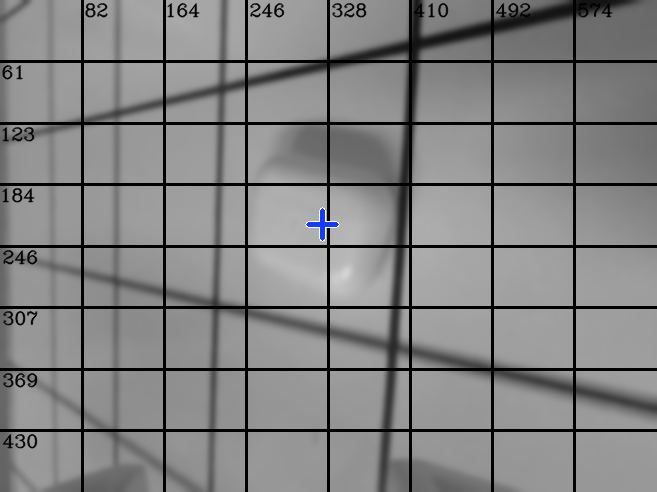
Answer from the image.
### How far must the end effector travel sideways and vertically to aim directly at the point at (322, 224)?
right 21 mm; up 9 mm

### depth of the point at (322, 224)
188 mm

